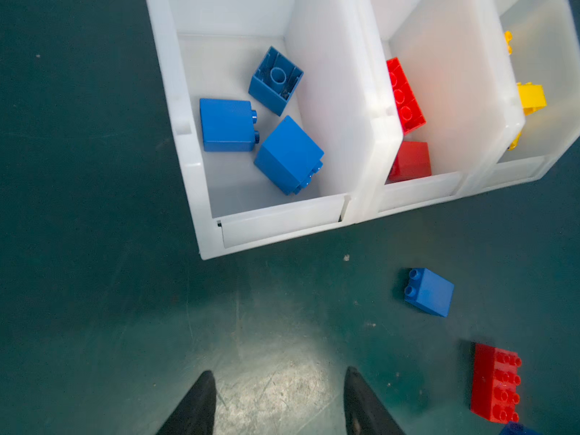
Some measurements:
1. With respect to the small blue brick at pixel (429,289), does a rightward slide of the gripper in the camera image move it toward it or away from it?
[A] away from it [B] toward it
B
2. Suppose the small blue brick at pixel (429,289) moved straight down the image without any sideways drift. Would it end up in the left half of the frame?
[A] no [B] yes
A
